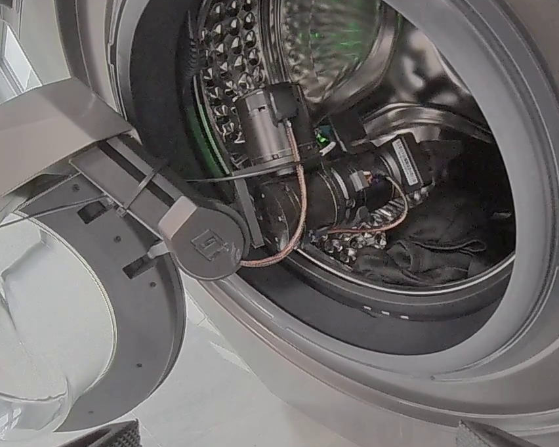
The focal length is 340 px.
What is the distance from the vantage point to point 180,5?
0.20 m

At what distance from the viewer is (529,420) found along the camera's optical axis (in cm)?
16.3

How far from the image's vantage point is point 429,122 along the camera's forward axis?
0.40 m

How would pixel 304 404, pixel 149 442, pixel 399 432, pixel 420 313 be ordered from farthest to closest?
pixel 149 442 → pixel 304 404 → pixel 399 432 → pixel 420 313

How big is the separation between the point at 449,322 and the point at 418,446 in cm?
18.0

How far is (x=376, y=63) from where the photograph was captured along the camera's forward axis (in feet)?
1.30

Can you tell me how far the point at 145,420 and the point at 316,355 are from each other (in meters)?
0.63

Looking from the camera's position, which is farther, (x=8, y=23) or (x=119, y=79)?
(x=8, y=23)

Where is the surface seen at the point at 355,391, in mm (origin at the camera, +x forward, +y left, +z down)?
(312, -76, 168)

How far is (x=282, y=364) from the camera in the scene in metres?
0.41

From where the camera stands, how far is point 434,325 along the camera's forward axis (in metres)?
0.24

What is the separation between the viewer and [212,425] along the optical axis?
2.077 ft

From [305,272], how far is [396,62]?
0.27 metres

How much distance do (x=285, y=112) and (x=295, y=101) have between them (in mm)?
12

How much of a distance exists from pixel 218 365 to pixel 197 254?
2.086ft

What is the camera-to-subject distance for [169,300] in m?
0.38

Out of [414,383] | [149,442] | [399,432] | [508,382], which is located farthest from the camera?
[149,442]

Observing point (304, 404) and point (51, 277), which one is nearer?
point (51, 277)

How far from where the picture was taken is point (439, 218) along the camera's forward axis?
366 millimetres

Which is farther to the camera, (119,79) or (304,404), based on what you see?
(304,404)

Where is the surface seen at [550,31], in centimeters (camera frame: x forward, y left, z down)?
(7.1, -7.3, -5.4)

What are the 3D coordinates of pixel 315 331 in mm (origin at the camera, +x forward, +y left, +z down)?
(302, -34, 99)

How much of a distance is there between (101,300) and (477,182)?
1.492 ft
